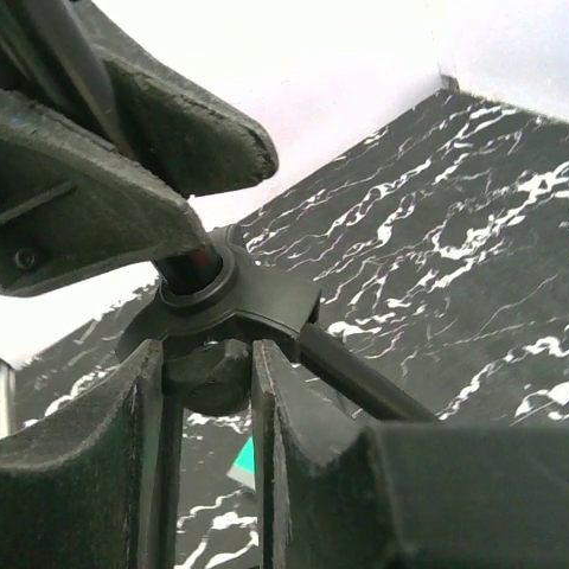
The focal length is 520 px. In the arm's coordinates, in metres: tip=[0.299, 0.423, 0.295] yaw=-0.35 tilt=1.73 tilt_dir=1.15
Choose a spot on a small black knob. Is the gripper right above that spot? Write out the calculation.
Small black knob: at (209, 372)
Where the gripper would land: (207, 350)
Gap right in the image ≈ 0.002 m
Gap up in the image ≈ -0.012 m
Image right, in the arm's axes = (cos(yaw), sin(yaw)) = (cos(-0.35), sin(-0.35)) = (0.939, -0.343)
Image up, in the arm's axes = (-sin(yaw), cos(yaw)) = (0.343, 0.939)
Move = gap right · image right + gap up · image up = 0.002 · (0.939, -0.343) + (-0.012) · (0.343, 0.939) = (-0.002, -0.012) m
New position = tip + move = (0.299, 0.423) + (-0.002, -0.012) = (0.297, 0.411) m
Length of the move = √((-0.002)² + (-0.012)²) = 0.012 m
Lined up (within 0.02 m)? 0.012 < 0.02, so yes
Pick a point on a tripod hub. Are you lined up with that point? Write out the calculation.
Tripod hub: at (234, 302)
Where the gripper would land: (207, 350)
Gap right in the image ≈ 0.011 m
Gap up in the image ≈ 0.009 m
Image right, in the arm's axes = (cos(yaw), sin(yaw)) = (cos(-0.35), sin(-0.35)) = (0.939, -0.343)
Image up, in the arm's axes = (-sin(yaw), cos(yaw)) = (0.343, 0.939)
Move = gap right · image right + gap up · image up = 0.011 · (0.939, -0.343) + 0.009 · (0.343, 0.939) = (0.013, 0.005) m
New position = tip + move = (0.299, 0.423) + (0.013, 0.005) = (0.312, 0.428) m
Length of the move = √(0.013² + 0.005²) = 0.014 m
Lined up (within 0.02 m)? 0.014 < 0.02, so yes
